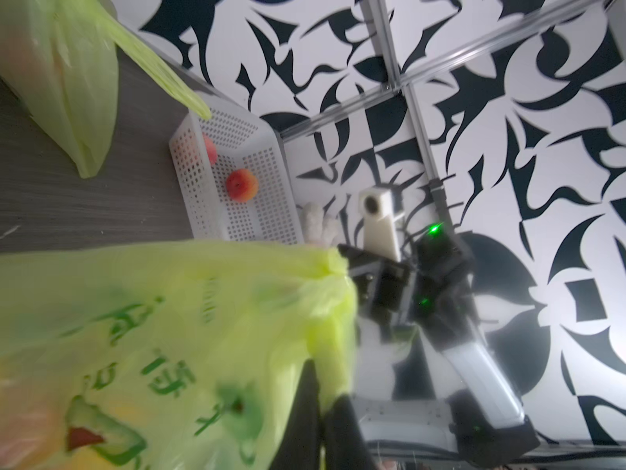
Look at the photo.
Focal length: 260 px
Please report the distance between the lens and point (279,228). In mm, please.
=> 646 mm
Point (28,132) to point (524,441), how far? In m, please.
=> 0.770 m
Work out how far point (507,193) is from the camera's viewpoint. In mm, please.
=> 714 mm
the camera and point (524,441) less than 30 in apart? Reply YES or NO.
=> YES
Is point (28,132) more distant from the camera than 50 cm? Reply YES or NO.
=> NO
